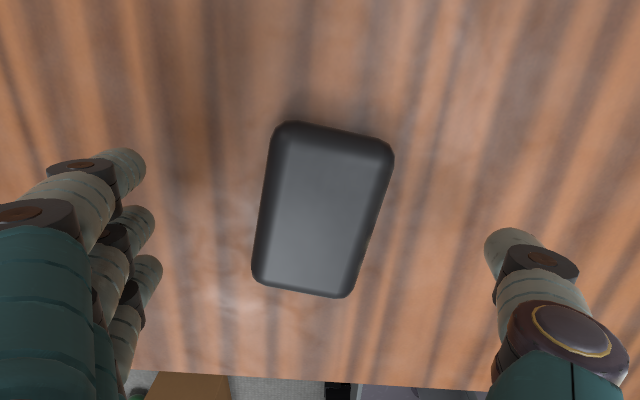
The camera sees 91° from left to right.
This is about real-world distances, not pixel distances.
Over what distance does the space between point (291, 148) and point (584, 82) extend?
0.204m

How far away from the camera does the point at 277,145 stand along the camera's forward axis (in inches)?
8.24

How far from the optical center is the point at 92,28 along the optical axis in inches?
8.32

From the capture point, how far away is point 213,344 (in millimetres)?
329

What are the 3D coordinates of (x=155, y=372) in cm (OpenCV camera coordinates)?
(-76.1, 79.8, 147.0)

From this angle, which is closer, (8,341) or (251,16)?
(8,341)

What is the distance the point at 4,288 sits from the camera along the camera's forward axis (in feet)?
0.223

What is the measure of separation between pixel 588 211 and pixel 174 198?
33.6cm

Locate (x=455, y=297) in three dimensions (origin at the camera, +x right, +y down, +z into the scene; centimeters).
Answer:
(12.6, 9.1, 29.5)

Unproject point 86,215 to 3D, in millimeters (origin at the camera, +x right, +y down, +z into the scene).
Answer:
(-87, 6, 118)

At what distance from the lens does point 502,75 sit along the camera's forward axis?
0.216 m

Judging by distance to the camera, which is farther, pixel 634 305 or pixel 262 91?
pixel 634 305

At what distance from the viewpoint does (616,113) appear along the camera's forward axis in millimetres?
224

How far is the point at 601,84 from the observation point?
0.711 ft

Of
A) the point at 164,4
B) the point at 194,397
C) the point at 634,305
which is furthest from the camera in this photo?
the point at 194,397

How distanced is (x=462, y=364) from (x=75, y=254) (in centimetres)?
35.9

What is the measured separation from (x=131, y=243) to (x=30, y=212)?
0.253 ft

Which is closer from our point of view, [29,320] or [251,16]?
[29,320]

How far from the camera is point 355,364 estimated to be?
33.5 cm

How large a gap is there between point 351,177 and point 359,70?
0.074 metres

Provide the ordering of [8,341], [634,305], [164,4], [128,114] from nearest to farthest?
[8,341]
[164,4]
[128,114]
[634,305]

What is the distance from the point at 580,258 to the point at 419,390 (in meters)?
0.913

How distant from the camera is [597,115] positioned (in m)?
0.225
